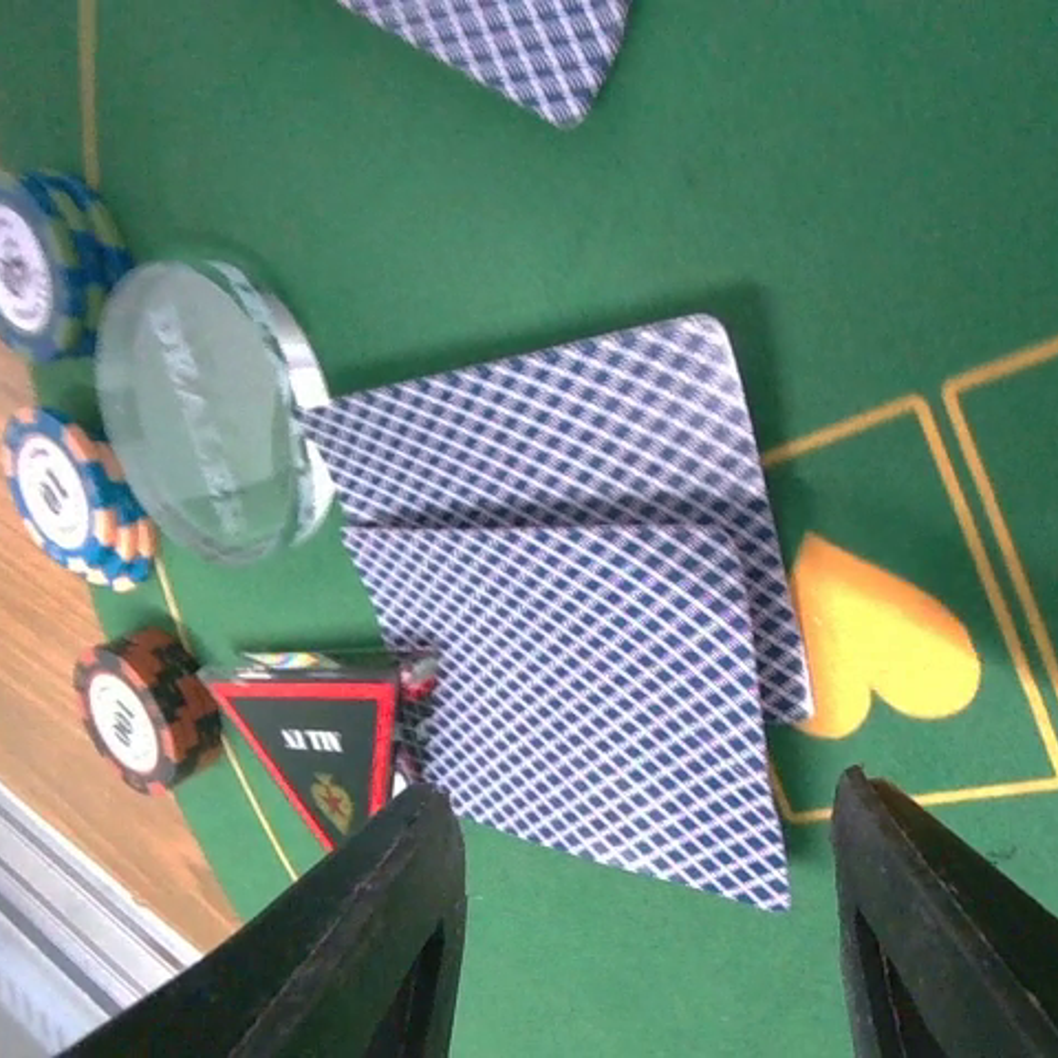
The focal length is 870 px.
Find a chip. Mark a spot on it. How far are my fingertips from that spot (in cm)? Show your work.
Where the fingertips would meet: pixel (649, 829), depth ≈ 9.6 cm
Chip: pixel (144, 699), depth ≈ 20.0 cm
Ahead = object depth - fingertip depth = 20.0 - 9.6 = 10.4 cm
Right of the fingertips ≈ -11.8 cm
Down from the fingertips ≈ 0.6 cm
Total distance = √(ahead² + right² + down²) = √(10.4² + (-11.8)² + 0.6²) = 15.7 cm
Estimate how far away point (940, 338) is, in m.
0.105
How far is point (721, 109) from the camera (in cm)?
11.0
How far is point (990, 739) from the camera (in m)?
0.116
